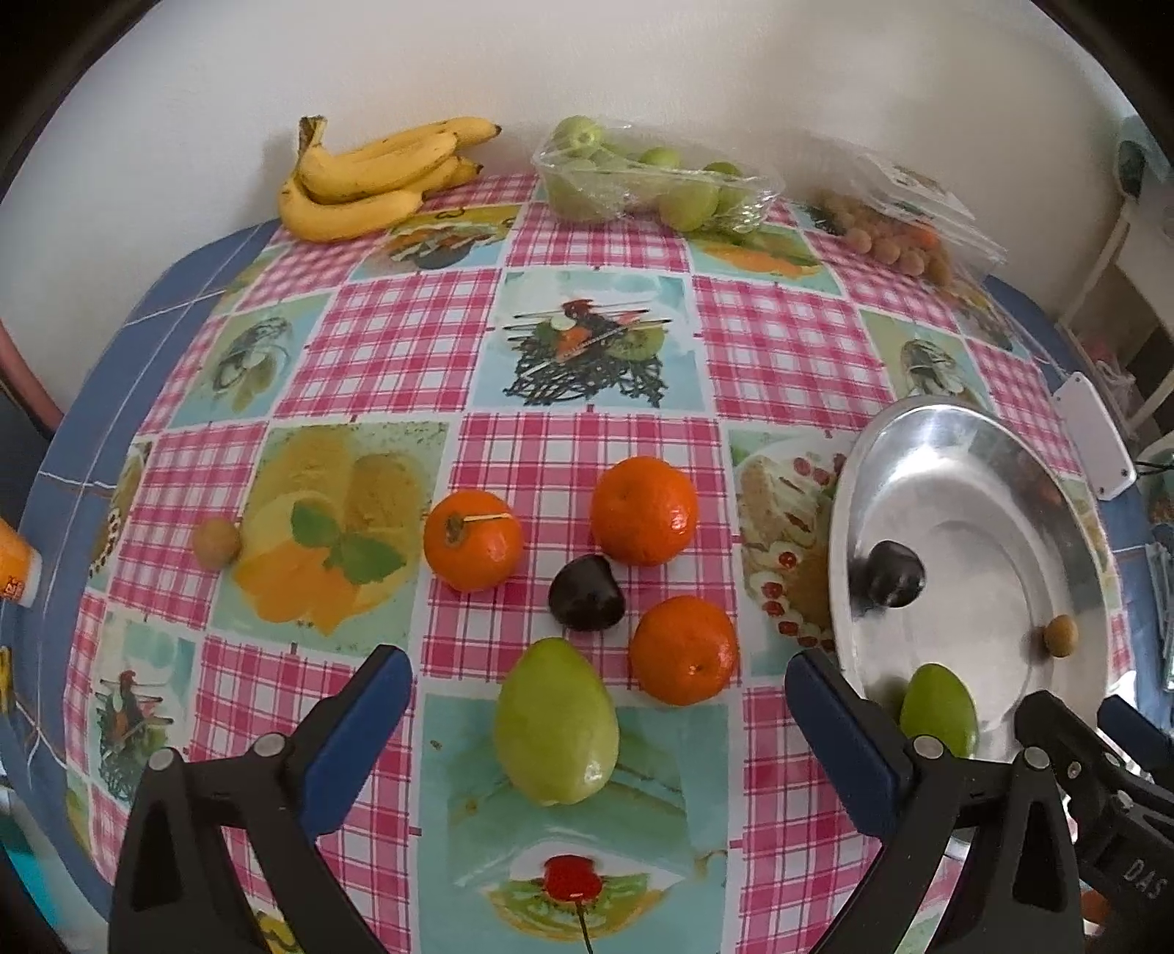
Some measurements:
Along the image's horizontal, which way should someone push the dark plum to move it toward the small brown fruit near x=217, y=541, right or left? left
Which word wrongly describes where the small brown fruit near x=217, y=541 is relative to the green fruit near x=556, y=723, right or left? right
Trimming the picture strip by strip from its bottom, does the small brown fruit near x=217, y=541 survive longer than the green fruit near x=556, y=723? yes
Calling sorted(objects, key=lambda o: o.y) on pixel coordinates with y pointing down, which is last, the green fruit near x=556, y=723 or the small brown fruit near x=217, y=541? the green fruit
